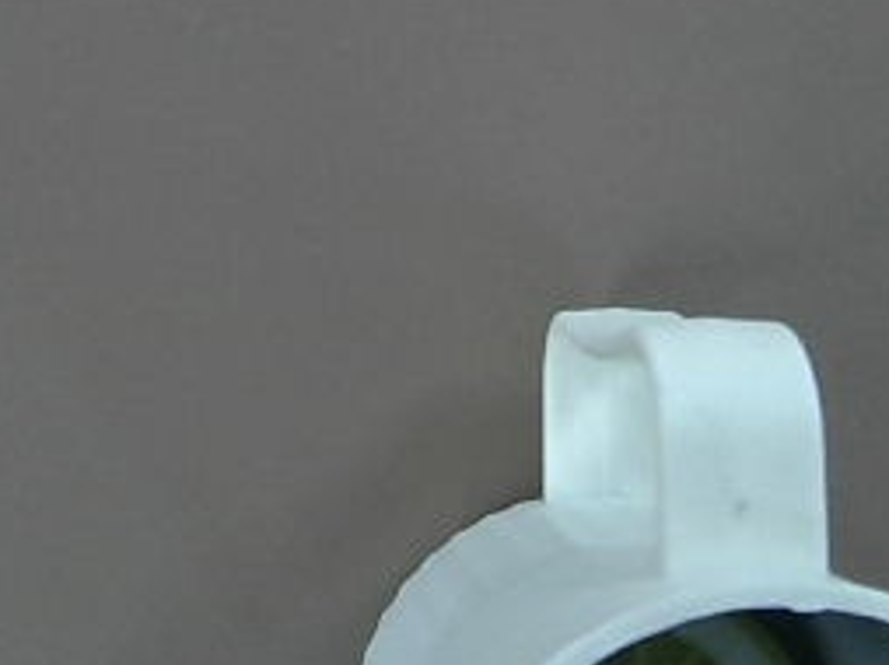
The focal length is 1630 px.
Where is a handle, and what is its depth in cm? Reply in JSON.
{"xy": [687, 418], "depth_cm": 17.9}
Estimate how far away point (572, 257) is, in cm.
26.2
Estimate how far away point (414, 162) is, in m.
0.263
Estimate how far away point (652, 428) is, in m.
0.185
